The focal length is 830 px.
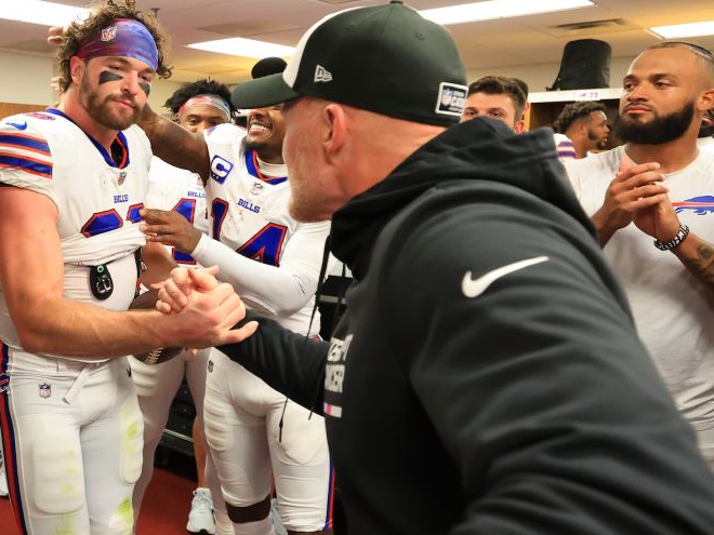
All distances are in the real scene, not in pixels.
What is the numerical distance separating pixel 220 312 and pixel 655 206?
133 centimetres

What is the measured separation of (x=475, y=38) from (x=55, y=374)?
9234 mm

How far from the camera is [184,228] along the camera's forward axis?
2.29 metres

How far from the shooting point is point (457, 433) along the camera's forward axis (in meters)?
0.66

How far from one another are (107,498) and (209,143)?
5.22ft

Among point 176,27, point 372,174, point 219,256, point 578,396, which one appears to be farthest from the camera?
point 176,27

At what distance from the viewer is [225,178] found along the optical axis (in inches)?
122

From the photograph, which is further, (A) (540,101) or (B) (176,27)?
(B) (176,27)

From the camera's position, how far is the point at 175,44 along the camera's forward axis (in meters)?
10.4

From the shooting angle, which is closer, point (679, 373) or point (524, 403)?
point (524, 403)

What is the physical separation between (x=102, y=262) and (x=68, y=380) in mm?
324

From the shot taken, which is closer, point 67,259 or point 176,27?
point 67,259

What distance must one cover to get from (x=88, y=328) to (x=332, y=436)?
1.07 m

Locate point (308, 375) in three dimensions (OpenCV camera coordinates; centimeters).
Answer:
(-9, 20, 150)

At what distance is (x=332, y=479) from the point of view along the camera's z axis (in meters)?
2.67

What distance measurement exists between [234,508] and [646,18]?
26.7 ft

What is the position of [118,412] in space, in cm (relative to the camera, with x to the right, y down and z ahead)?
(-64, 39, 215)

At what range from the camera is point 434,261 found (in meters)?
0.74

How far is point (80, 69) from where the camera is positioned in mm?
2210

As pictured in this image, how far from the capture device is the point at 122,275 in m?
2.19

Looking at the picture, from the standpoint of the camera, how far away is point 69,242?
80.8 inches

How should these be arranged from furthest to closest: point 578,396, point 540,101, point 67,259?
point 540,101
point 67,259
point 578,396

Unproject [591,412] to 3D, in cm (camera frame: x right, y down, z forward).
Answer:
(16, 10, 59)
